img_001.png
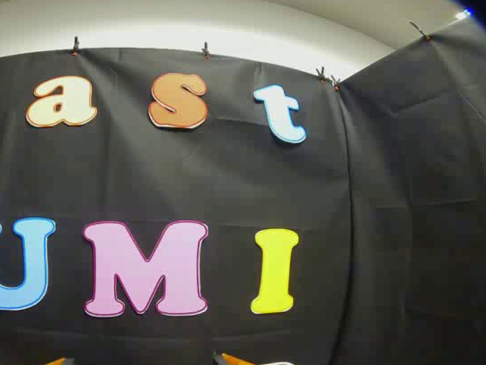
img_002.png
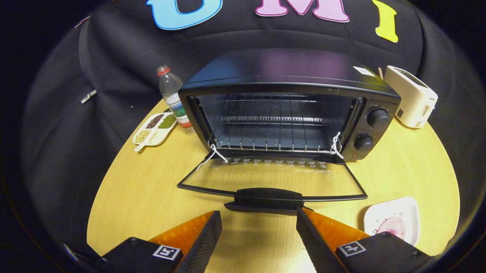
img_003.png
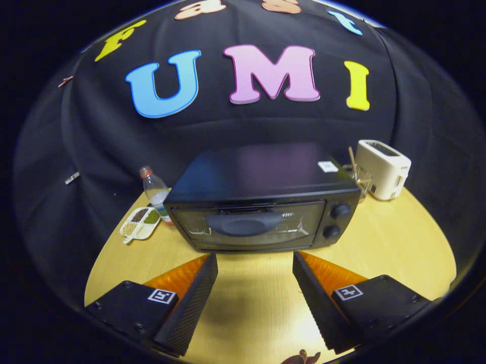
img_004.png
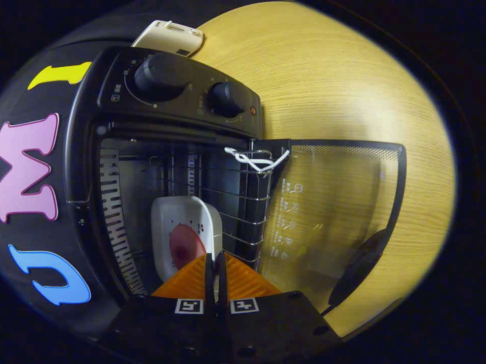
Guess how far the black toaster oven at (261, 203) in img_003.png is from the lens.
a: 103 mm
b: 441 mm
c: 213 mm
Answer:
c: 213 mm
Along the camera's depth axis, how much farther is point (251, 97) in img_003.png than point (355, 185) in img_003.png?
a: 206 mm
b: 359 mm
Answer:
b: 359 mm
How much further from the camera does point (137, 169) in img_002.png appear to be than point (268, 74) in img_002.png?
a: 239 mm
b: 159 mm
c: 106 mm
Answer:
b: 159 mm
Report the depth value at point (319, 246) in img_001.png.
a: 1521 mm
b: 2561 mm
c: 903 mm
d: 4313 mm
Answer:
c: 903 mm
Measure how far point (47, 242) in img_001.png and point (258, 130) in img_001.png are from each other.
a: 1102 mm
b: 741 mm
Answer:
b: 741 mm
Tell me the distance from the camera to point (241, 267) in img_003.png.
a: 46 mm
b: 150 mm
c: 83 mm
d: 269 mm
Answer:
d: 269 mm
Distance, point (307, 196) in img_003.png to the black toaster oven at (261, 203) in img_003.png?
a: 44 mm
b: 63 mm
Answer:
b: 63 mm
